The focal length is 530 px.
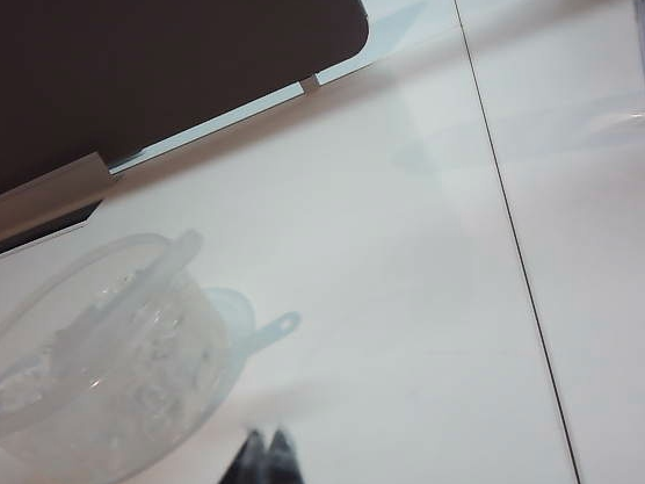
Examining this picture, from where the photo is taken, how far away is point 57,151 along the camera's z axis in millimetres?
796

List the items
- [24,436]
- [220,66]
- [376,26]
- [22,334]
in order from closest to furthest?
1. [24,436]
2. [22,334]
3. [220,66]
4. [376,26]

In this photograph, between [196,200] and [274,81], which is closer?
[196,200]

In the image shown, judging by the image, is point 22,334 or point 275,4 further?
point 275,4

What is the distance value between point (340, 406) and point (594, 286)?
0.456ft

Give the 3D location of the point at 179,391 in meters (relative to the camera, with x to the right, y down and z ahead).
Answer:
(-0.083, 0.087, 0.308)

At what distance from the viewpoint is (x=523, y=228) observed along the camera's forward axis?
12.34 inches

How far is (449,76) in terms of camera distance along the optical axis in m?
0.531

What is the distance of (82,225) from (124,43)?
24.3 centimetres

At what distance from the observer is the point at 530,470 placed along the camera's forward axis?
20.7 cm

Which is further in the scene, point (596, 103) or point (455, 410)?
point (596, 103)

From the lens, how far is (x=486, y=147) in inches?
15.72

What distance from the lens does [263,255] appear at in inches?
16.78

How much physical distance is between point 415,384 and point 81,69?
65.2cm

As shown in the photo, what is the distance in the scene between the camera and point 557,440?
0.211 m

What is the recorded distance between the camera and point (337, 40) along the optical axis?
645mm

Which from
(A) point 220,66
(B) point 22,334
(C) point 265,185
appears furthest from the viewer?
(A) point 220,66

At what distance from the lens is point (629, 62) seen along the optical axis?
400 mm

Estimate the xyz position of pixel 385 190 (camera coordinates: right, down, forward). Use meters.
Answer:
(0.050, -0.041, 0.418)

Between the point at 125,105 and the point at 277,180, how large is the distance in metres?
0.333

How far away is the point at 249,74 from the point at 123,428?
19.97 inches

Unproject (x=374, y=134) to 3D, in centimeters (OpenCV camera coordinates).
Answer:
(5.0, -10.4, 50.9)

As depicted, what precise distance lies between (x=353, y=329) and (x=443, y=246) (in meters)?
0.079
